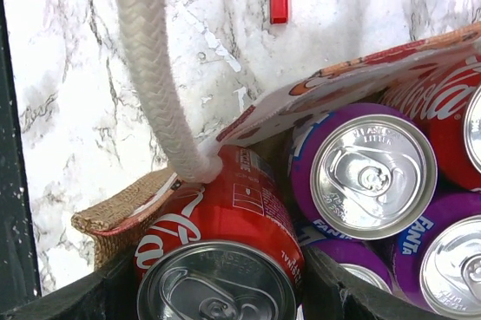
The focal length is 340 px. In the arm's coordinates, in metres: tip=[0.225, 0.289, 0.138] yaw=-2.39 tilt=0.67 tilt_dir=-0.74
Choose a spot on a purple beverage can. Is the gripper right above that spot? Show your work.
Purple beverage can: pixel (453, 257)
Where the gripper would land: (222, 251)
Error right in the image ~ 0.104 m
Error up in the image ~ -0.004 m
Image right, in the arm's axes = (cos(yaw), sin(yaw)) = (cos(-2.39), sin(-2.39)) = (-0.731, -0.683)
Image up, in the arm's axes = (-sin(yaw), cos(yaw)) = (0.683, -0.731)
Move = error right * image right + error up * image up = 0.104 * (-0.731, -0.683) + (-0.004) * (0.683, -0.731) = (-0.079, -0.068) m
New position = tip + move = (0.225, 0.289) + (-0.079, -0.068) = (0.146, 0.221) m
Length of the move = sqrt((-0.079)**2 + (-0.068)**2) = 0.104 m
Lined up (within 0.02 m)? 0.104 >= 0.02, so no
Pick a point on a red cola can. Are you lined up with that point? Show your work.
Red cola can: pixel (220, 260)
Where the gripper would land: (222, 251)
Error right in the image ~ 0.004 m
Error up in the image ~ 0.011 m (measured in the arm's xy plane; from this camera angle, the point appears below the landing spot)
Image right, in the arm's axes = (cos(yaw), sin(yaw)) = (cos(-2.39), sin(-2.39)) = (-0.731, -0.683)
Image up, in the arm's axes = (-sin(yaw), cos(yaw)) = (0.683, -0.731)
Move = error right * image right + error up * image up = 0.004 * (-0.731, -0.683) + 0.011 * (0.683, -0.731) = (0.005, -0.011) m
New position = tip + move = (0.225, 0.289) + (0.005, -0.011) = (0.230, 0.278) m
Length of the move = sqrt(0.005**2 + (-0.011)**2) = 0.012 m
Lined up (within 0.02 m)? 0.012 < 0.02, so yes
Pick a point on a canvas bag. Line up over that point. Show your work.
Canvas bag: pixel (117, 221)
Where the gripper would land: (222, 251)
Error right in the image ~ -0.030 m
Error up in the image ~ 0.022 m
Image right, in the arm's axes = (cos(yaw), sin(yaw)) = (cos(-2.39), sin(-2.39)) = (-0.731, -0.683)
Image up, in the arm's axes = (-sin(yaw), cos(yaw)) = (0.683, -0.731)
Move = error right * image right + error up * image up = -0.030 * (-0.731, -0.683) + 0.022 * (0.683, -0.731) = (0.037, 0.004) m
New position = tip + move = (0.225, 0.289) + (0.037, 0.004) = (0.262, 0.293) m
Length of the move = sqrt(0.037**2 + 0.004**2) = 0.037 m
Lined up already (within 0.02 m)? 0.037 >= 0.02, so no
